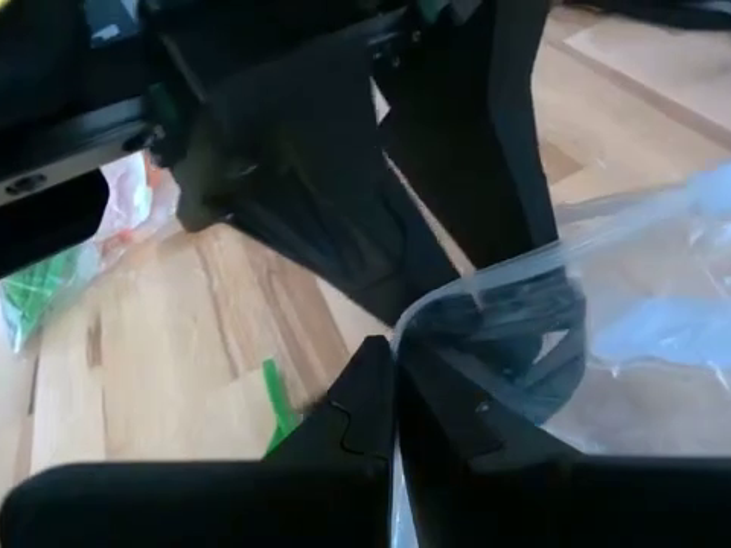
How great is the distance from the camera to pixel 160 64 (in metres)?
0.08

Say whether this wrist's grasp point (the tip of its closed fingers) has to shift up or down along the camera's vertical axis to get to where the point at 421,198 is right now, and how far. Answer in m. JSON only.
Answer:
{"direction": "up", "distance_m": 0.040}

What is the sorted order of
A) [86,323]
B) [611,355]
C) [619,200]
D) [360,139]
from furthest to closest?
[86,323]
[619,200]
[611,355]
[360,139]

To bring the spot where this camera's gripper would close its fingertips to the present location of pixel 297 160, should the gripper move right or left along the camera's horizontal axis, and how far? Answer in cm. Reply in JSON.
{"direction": "left", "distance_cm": 1.8}

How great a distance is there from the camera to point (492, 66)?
0.11 meters

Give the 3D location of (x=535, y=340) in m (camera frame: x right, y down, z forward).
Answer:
(0.042, 0.016, 0.124)

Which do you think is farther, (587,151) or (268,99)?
(587,151)

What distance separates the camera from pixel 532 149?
11.5 centimetres

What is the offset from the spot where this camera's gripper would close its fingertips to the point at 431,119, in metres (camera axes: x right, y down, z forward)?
(0.011, -0.058, 0.017)

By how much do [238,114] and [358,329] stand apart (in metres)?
0.17

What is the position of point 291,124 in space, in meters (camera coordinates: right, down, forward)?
(-0.013, -0.025, 0.083)

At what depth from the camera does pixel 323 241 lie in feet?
0.33

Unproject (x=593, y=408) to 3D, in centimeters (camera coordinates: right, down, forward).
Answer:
(8.4, 5.0, 18.7)

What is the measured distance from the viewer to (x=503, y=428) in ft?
0.22

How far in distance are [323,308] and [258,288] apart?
0.152 feet

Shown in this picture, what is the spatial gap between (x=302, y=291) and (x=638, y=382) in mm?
162

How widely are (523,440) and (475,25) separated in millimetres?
84

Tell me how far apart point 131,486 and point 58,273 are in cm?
34.5

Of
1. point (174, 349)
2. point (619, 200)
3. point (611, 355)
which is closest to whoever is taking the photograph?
point (611, 355)

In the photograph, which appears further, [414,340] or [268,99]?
[414,340]

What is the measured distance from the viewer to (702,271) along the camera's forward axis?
0.21 m

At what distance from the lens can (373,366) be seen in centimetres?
8.7

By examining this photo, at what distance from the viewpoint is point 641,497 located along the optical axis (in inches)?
1.43

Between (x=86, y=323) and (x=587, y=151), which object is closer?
(x=587, y=151)

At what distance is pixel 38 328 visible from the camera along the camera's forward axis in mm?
315

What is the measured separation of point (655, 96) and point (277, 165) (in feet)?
0.90

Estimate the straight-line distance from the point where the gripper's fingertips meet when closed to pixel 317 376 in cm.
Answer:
13.2
